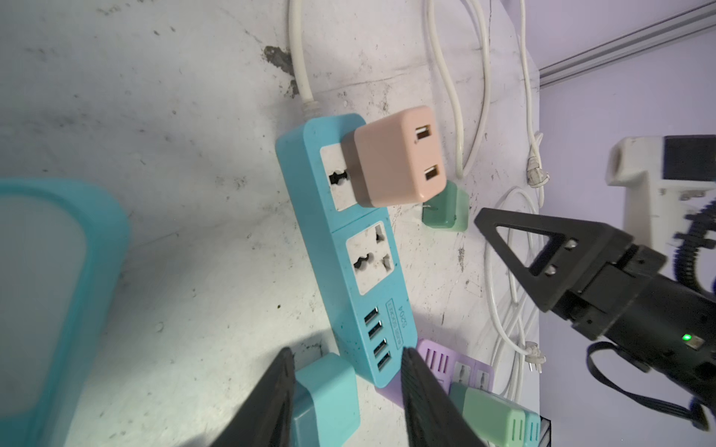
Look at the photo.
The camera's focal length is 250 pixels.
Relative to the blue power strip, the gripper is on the left.
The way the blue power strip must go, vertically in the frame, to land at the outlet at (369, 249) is up.
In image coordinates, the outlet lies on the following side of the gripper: right.
